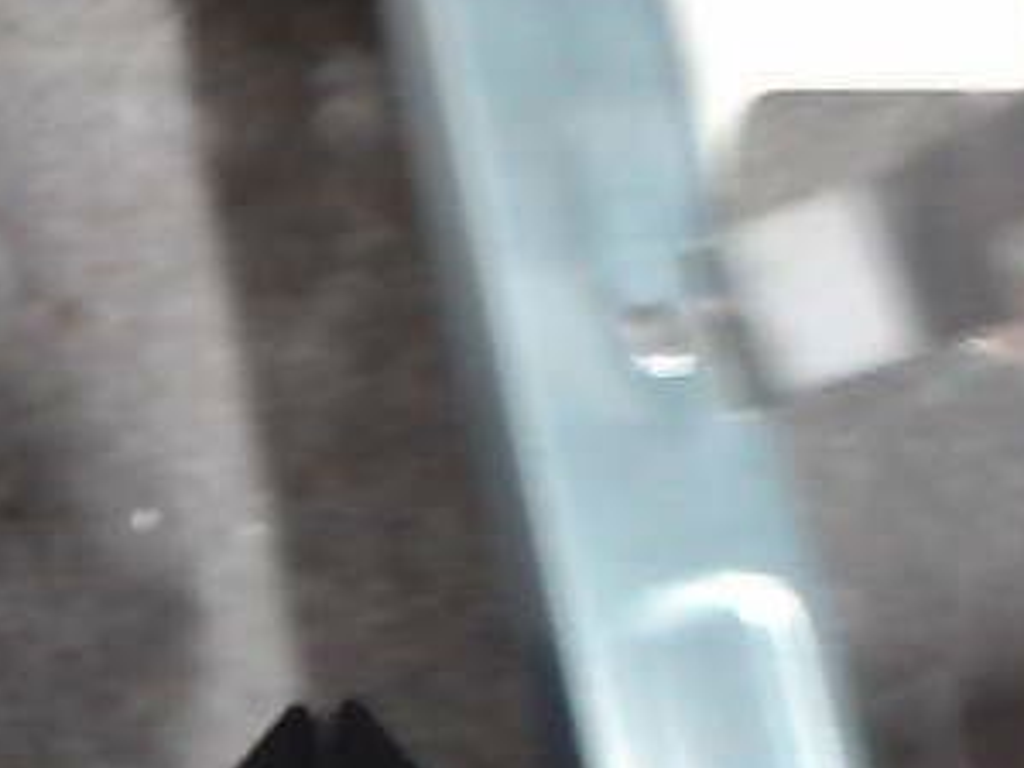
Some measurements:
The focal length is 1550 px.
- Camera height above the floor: 5.2 inches.
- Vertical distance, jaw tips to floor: 1.1 inches.
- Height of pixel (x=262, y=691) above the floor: 0.0 inches.
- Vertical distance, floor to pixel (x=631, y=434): 1.7 inches.
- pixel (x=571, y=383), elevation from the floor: 1.7 inches.
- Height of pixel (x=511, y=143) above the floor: 1.7 inches.
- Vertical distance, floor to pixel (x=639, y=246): 1.7 inches.
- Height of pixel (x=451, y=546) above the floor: 0.0 inches.
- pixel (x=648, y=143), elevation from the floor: 1.7 inches.
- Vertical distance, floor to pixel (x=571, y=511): 1.7 inches.
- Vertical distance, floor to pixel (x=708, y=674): 1.7 inches.
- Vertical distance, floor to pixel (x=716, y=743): 1.7 inches.
